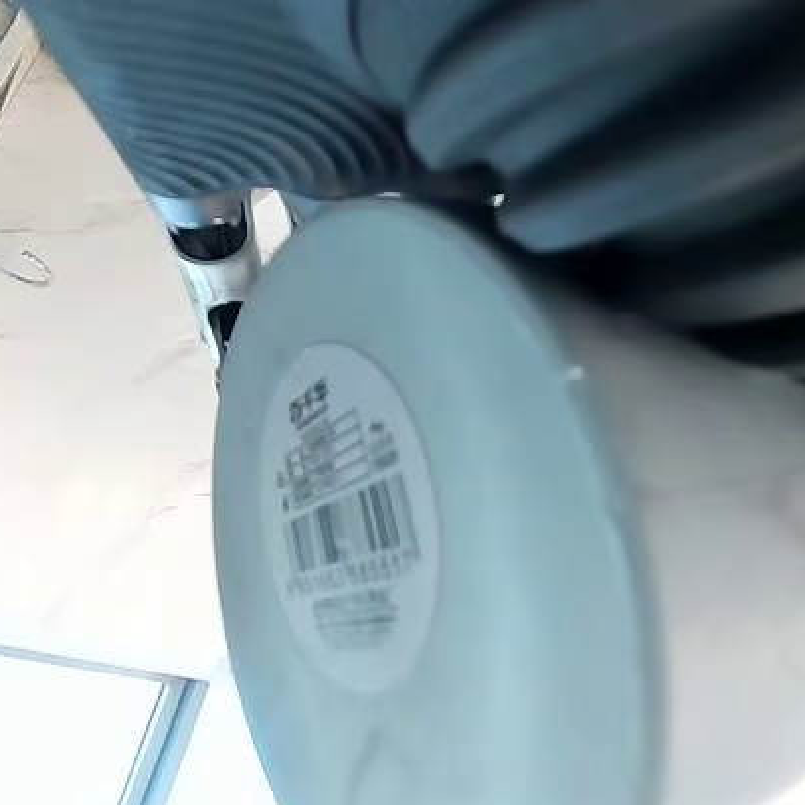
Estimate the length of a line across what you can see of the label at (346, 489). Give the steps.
Real size: about 4.5 cm
Endpoints: (330, 346), (369, 694)
Size in pixels = sqrt((369 - 330)^2 + (694 - 346)^2) = 350 px
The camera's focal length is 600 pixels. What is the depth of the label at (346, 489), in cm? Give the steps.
Depth = focal length * real size / size in pixels = 600 * 4.5 / 350 = 7.7 cm
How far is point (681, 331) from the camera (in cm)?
6.3
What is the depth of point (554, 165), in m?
0.06
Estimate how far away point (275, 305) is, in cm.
8.9
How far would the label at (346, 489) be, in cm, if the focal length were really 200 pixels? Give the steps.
Depth = focal length * real size / size in pixels = 200 * 4.5 / 350 = 2.6 cm
